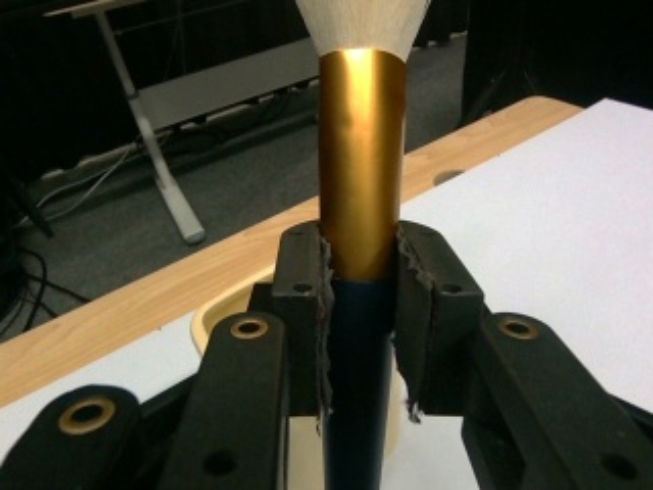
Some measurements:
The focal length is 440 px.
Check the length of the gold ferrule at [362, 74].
Somewhere around 44 mm.

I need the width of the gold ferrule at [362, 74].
Somewhere near 17 mm.

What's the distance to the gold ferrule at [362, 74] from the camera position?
Roughly 82 mm from the viewpoint.

